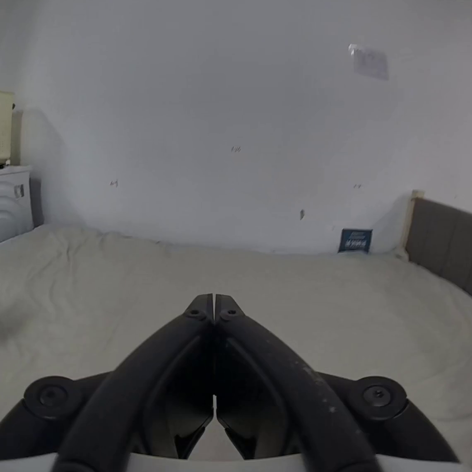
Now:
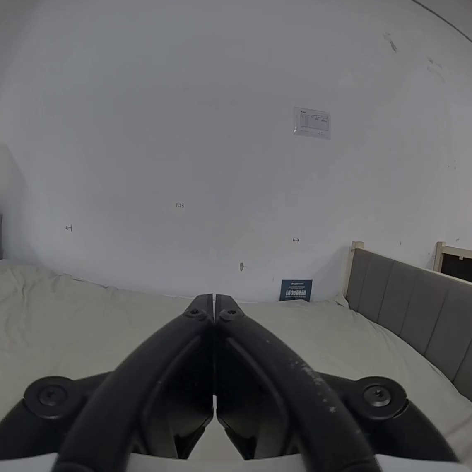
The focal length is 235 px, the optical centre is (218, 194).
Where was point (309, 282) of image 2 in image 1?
[369, 233]
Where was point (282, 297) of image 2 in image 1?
[342, 248]
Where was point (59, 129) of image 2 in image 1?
[96, 82]
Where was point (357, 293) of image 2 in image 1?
[419, 245]
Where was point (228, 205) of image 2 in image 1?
[287, 149]
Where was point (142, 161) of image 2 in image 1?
[190, 105]
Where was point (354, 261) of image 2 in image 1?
[414, 211]
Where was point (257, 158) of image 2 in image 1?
[315, 98]
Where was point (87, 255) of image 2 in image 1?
[134, 210]
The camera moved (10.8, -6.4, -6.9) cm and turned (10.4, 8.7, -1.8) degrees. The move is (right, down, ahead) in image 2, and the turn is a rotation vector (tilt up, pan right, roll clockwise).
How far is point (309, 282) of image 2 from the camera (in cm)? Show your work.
Match in image 1: (369, 233)
Lens distortion: too large to triangulate
Depth by eye ≈ 116.3 cm
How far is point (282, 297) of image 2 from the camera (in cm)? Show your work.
Match in image 1: (342, 248)
Lens distortion: too large to triangulate
Depth by eye ≈ 115.6 cm
